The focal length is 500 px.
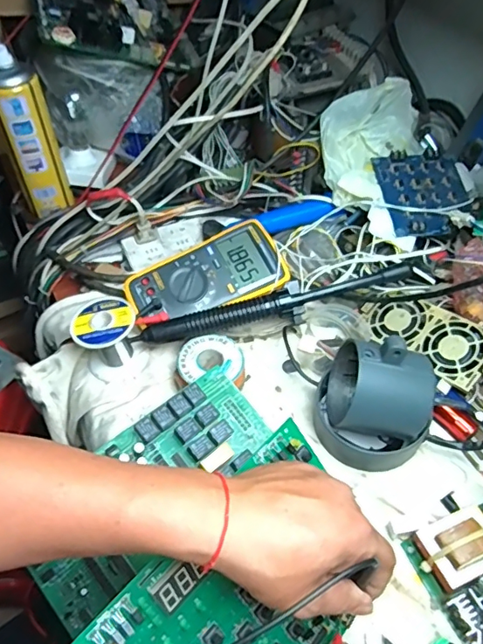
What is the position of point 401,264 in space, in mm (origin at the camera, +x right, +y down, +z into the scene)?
(171, -61, 540)

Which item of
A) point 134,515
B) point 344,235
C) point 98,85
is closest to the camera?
point 134,515

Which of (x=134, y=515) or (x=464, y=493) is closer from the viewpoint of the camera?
(x=134, y=515)

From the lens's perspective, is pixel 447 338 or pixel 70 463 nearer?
pixel 70 463

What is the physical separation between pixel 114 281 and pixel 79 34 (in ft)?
1.16

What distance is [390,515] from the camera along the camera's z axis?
440mm

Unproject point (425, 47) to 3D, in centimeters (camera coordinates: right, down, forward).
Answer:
(25.7, -38.2, 71.1)

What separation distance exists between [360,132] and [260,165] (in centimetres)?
13.1

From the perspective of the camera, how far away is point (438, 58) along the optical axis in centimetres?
71.7

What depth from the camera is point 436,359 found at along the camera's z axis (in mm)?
491

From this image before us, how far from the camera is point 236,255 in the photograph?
57.7cm

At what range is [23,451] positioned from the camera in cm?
28.3

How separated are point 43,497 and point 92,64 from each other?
0.64m

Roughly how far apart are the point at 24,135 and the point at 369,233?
17.11 inches

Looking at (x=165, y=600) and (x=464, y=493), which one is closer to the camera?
(x=165, y=600)

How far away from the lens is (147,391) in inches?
20.32

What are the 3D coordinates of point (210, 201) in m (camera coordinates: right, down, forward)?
(-0.042, -0.160, 0.674)

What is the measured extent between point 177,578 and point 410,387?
24.2 centimetres

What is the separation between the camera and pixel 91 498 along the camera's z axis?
0.27m

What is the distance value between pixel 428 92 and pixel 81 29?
1.627 feet

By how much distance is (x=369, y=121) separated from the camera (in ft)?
2.09

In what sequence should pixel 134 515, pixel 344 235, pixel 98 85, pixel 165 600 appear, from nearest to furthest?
pixel 134 515
pixel 165 600
pixel 344 235
pixel 98 85

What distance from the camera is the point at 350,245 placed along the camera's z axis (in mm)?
618
